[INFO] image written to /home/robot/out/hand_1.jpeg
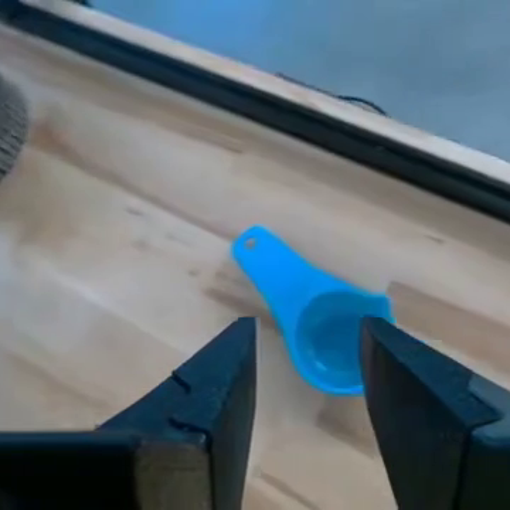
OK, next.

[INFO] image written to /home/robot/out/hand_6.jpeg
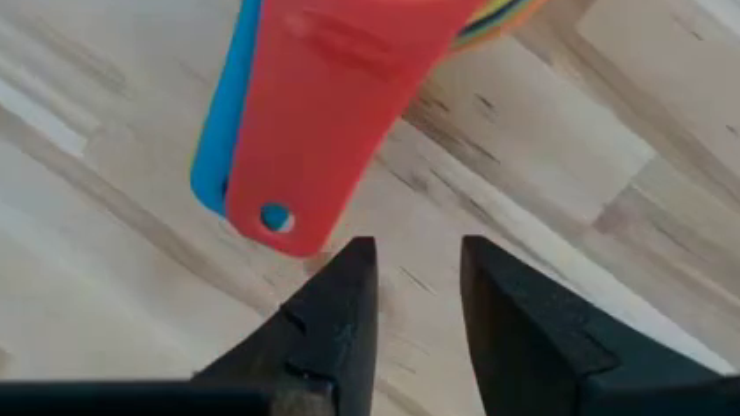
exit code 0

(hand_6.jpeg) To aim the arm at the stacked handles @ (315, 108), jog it 0.023 m left and 0.021 m up.
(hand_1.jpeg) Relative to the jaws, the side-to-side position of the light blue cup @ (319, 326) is 0.022 m right.
